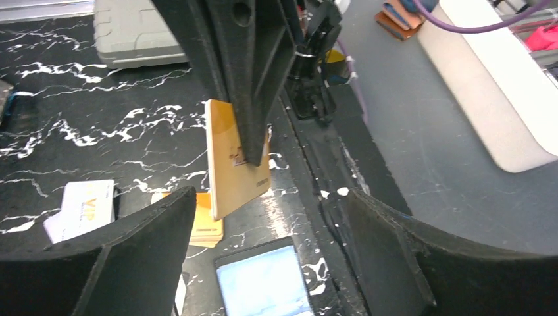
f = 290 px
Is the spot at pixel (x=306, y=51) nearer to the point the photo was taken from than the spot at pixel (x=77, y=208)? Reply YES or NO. NO
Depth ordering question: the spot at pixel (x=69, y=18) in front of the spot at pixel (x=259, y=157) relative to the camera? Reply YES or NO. NO
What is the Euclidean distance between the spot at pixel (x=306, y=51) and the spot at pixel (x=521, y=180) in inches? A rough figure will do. The straight-line distance between the spot at pixel (x=306, y=51) and the spot at pixel (x=521, y=180) is 17 inches.
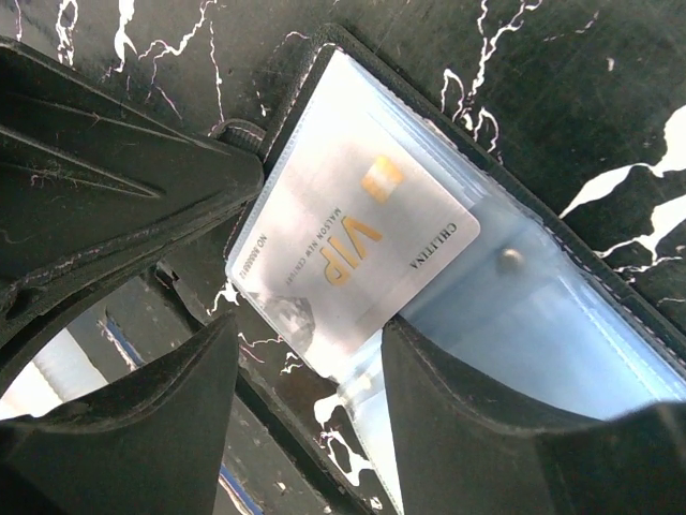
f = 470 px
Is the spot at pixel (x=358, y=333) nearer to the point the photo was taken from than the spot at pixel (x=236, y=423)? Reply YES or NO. YES
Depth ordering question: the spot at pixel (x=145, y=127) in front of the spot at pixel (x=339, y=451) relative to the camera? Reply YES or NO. YES
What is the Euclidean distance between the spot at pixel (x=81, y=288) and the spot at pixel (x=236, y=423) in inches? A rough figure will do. The straight-line distance between the spot at pixel (x=81, y=288) and the spot at pixel (x=236, y=423) is 6 inches.
